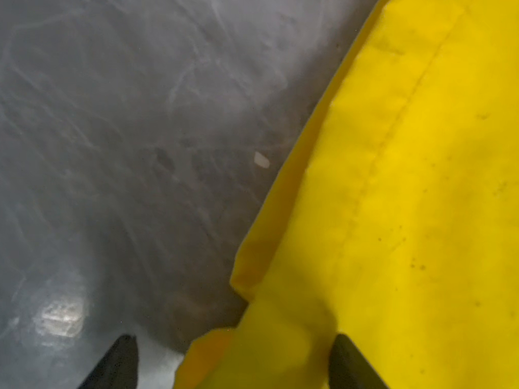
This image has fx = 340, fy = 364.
(1) Still short of the yellow cloth at (501, 221) after the jaws advance 1 cm straight ahead? True or false?
Solution: True
(2) how much up/down does the arm need to go, in the tool frame, to face the yellow cloth at (501, 221) straight on
Solution: Up 1.8 cm
(3) is the gripper right of the yellow cloth at (501, 221)
True or false?
Solution: False
